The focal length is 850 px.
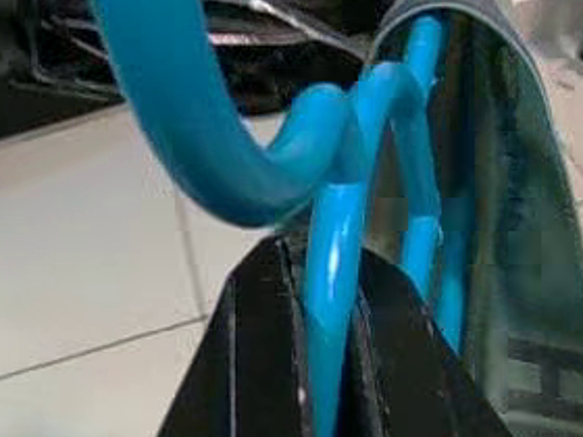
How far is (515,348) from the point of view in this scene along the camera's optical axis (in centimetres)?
14.3

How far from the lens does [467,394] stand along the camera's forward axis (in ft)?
0.254

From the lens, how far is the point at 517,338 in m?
0.143

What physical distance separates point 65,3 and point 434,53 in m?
0.103

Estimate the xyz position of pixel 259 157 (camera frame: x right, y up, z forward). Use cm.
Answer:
(-0.3, 0.5, 6.9)

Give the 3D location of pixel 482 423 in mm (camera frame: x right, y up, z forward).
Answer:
(16, -17, 75)

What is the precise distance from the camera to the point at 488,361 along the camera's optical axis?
0.144 meters

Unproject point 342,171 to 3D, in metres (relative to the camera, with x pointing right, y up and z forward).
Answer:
(0.005, 0.005, 0.084)

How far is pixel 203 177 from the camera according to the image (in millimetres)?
66

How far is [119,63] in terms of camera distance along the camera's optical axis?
0.205ft

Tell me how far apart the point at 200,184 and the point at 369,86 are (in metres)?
0.044

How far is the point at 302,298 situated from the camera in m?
0.081

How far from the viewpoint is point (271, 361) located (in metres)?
0.076

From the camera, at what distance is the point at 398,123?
11.5 cm
